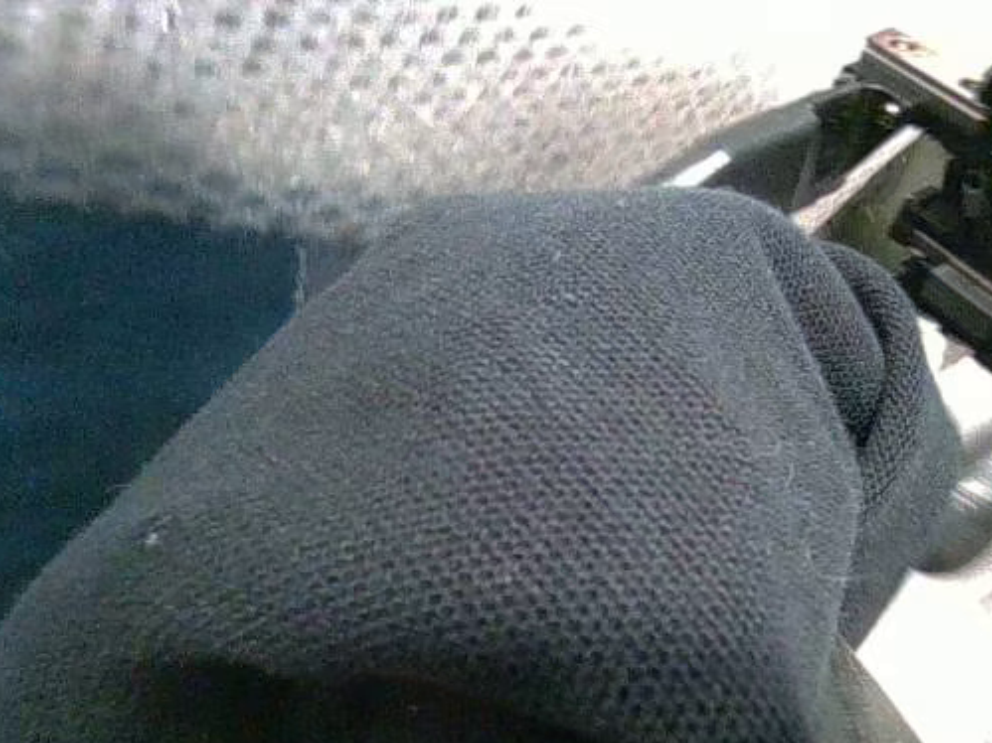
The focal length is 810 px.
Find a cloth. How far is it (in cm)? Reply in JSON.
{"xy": [535, 557], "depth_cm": 5.5}
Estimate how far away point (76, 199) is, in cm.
14.9
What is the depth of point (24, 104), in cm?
12.9
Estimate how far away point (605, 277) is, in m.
0.070
